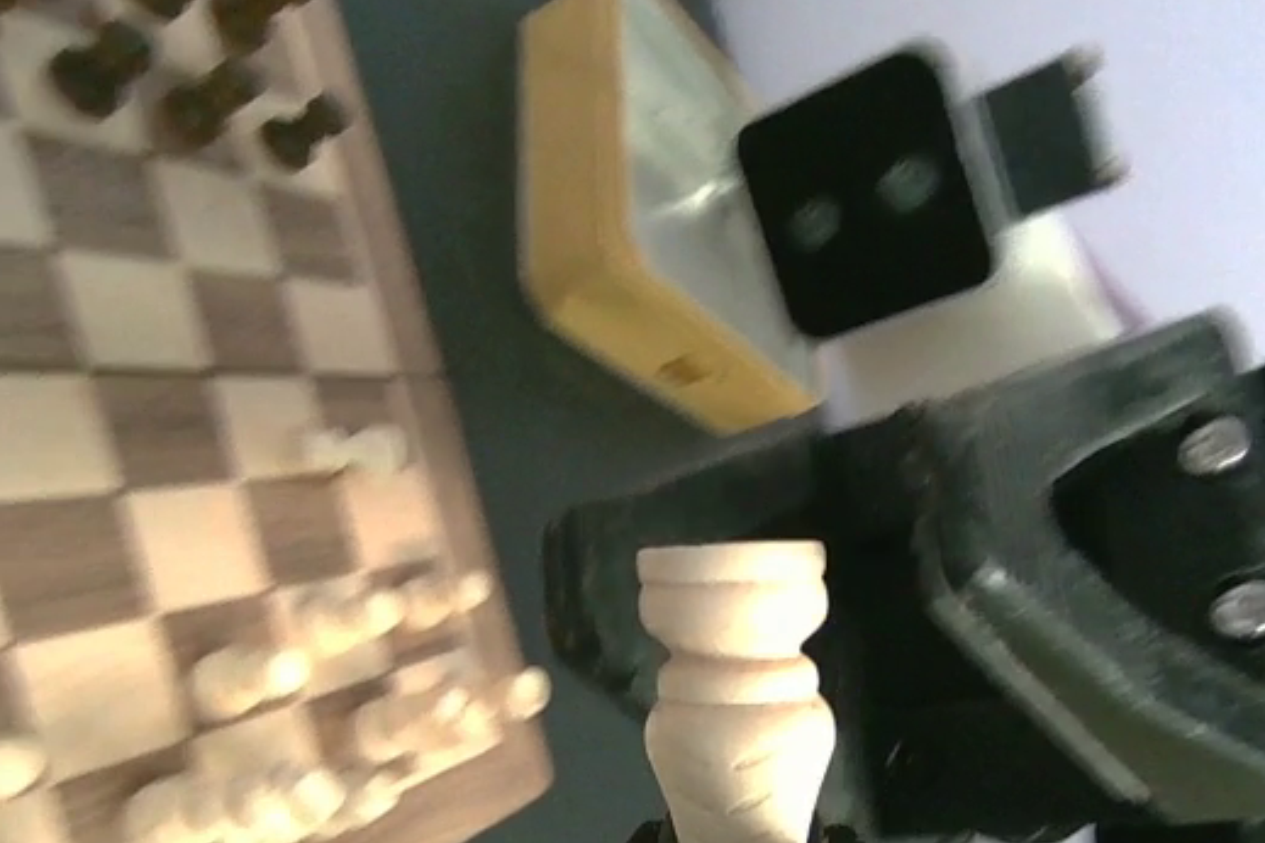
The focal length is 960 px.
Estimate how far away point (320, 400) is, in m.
0.273
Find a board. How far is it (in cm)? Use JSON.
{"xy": [179, 310], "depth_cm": 24.1}
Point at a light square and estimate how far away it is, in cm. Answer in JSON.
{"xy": [32, 432], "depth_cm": 20.4}
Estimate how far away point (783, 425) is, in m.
0.625
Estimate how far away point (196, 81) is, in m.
0.261
